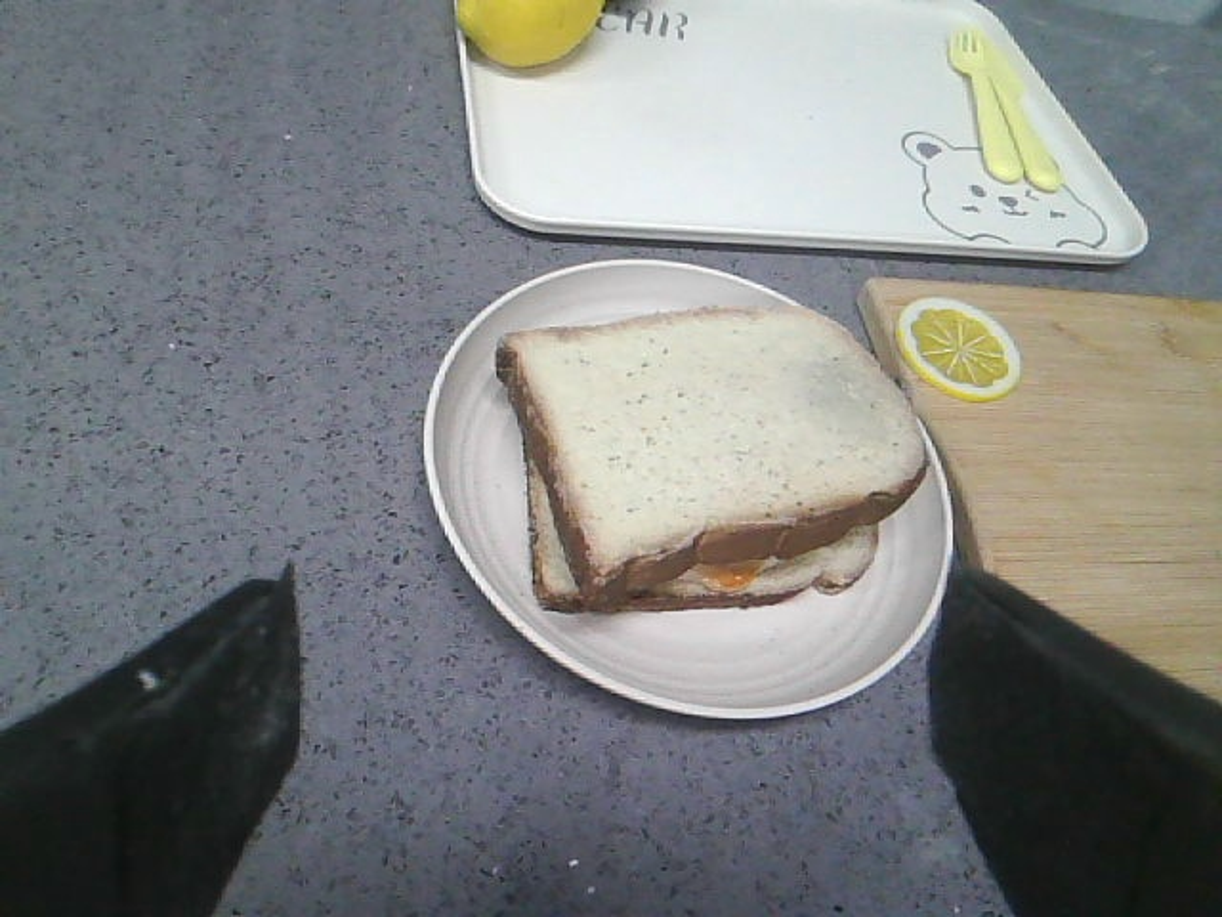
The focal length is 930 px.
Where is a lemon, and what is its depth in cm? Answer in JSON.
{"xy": [951, 342], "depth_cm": 42.3}
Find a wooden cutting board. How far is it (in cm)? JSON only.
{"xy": [1089, 472], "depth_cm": 39.8}
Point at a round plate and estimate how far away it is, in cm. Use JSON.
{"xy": [799, 654], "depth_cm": 32.6}
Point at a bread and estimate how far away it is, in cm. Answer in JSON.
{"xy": [701, 434], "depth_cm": 31.7}
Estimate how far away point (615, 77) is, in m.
0.52
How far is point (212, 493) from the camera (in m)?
0.32
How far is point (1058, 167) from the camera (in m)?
0.56
